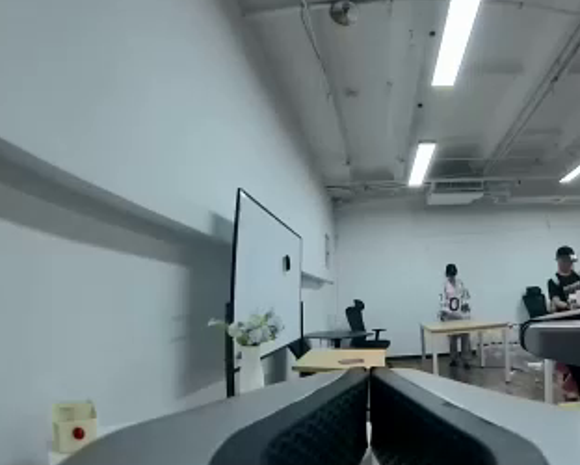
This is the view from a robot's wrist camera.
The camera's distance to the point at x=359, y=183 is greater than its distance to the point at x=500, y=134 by 1.52m.
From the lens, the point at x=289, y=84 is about 2.76m away.
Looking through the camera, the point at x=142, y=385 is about 1.14m away.
